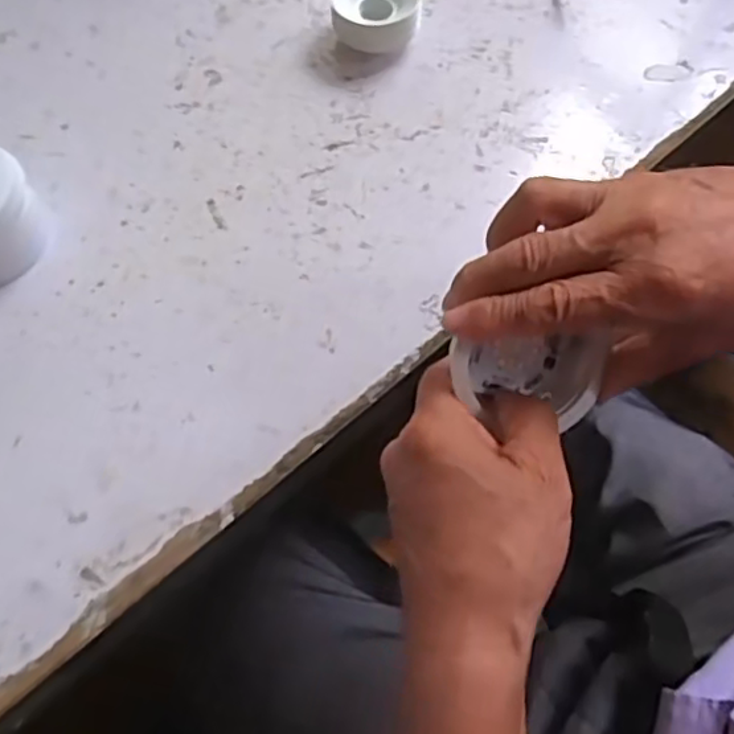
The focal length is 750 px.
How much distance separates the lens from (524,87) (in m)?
0.464

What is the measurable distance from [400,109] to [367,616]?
328 mm

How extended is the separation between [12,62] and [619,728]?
0.517 meters

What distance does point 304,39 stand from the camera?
0.482 meters

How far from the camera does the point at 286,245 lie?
42.4 cm

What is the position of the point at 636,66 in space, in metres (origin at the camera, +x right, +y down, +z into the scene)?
(0.183, -0.203, 0.474)

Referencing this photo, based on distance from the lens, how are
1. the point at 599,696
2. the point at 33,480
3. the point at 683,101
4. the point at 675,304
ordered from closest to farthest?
1. the point at 675,304
2. the point at 33,480
3. the point at 599,696
4. the point at 683,101

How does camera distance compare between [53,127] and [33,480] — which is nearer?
[33,480]

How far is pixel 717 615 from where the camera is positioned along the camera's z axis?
43.5cm

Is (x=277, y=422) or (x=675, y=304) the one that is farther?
(x=277, y=422)

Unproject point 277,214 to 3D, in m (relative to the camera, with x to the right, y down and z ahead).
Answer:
(-0.052, -0.090, 0.432)

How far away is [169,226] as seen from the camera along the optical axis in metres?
0.428

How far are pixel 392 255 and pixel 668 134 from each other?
20.0cm

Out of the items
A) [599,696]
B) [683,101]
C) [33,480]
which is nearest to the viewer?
[33,480]

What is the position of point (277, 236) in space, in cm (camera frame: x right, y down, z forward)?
(-5.1, -7.7, 42.6)

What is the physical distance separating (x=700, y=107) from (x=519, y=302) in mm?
285

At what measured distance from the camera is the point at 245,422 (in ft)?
1.267

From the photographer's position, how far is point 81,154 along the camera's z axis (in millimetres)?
444

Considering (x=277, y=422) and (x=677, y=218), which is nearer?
(x=677, y=218)

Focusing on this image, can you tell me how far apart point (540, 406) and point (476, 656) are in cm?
9.4

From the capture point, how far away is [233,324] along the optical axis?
1.332ft

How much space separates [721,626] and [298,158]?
0.355 m

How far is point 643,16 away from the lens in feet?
1.615
